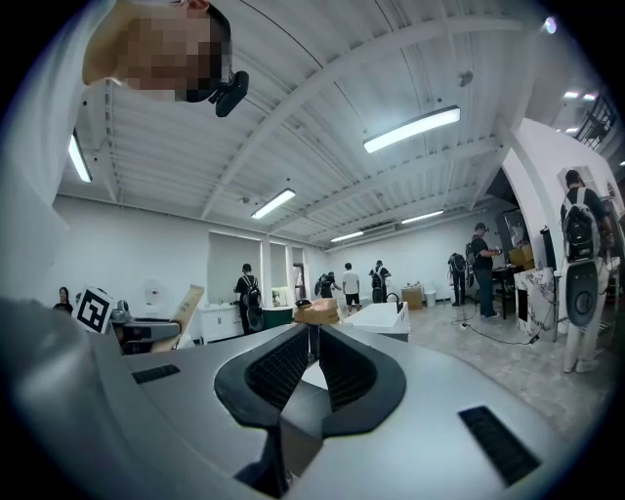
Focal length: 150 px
| camera-to-spot at pixel (412, 310) distance | 3.54 meters |
| camera-to-spot at pixel (343, 160) distance | 2.03 meters |
| camera-to-spot at pixel (314, 188) distance | 2.70 meters |
| camera-to-spot at pixel (446, 314) distance | 2.49 meters |
| camera-to-spot at pixel (280, 295) distance | 4.56 meters |
